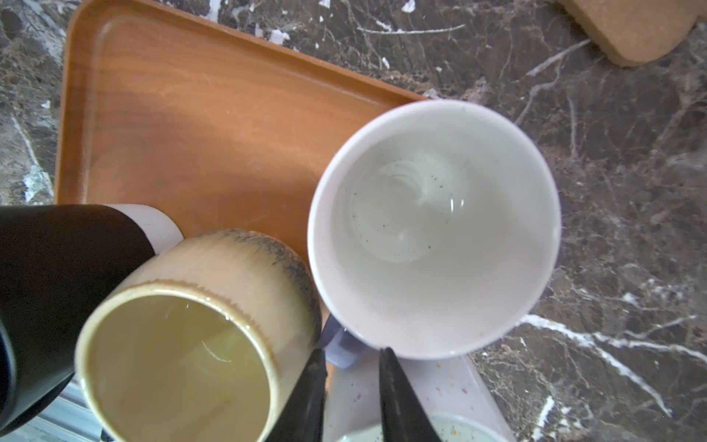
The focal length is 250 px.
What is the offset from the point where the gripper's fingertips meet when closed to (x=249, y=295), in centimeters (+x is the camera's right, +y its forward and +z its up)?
(-4.1, 0.7, 2.2)

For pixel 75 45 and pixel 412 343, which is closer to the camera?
pixel 412 343

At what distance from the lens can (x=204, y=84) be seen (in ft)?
0.54

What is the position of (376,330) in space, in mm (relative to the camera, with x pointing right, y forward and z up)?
(10, 96, -40)

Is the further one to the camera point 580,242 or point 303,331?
point 580,242

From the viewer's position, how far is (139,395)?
0.12 meters

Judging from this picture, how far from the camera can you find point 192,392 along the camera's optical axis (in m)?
0.14

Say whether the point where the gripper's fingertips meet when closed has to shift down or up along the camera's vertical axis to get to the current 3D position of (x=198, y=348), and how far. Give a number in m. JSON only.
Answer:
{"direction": "down", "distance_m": 0.021}

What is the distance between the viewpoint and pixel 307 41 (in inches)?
6.33

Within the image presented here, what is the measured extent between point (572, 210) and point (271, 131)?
8.29 inches

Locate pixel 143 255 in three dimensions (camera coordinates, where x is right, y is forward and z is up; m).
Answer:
(-0.123, 0.147, -0.019)

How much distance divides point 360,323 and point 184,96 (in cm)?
17.9

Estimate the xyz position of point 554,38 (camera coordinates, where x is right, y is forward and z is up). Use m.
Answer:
(0.125, 0.152, 0.105)

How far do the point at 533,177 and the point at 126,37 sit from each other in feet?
0.80

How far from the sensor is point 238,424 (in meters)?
0.12

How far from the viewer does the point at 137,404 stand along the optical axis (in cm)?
11.7

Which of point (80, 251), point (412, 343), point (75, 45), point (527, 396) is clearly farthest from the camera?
point (527, 396)

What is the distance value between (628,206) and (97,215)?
328 millimetres

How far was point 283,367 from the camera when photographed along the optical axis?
0.10m

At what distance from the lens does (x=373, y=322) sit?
100 millimetres

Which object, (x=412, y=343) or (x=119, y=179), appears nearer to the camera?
(x=412, y=343)

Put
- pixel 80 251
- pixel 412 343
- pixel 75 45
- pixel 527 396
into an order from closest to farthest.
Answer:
1. pixel 412 343
2. pixel 80 251
3. pixel 75 45
4. pixel 527 396

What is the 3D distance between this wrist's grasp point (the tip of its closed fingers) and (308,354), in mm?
32

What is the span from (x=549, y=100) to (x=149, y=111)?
26.5 cm

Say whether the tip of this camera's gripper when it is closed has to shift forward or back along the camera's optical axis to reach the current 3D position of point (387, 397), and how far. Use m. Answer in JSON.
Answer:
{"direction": "back", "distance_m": 0.025}

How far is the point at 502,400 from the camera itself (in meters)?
0.20

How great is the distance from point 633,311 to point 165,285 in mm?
288
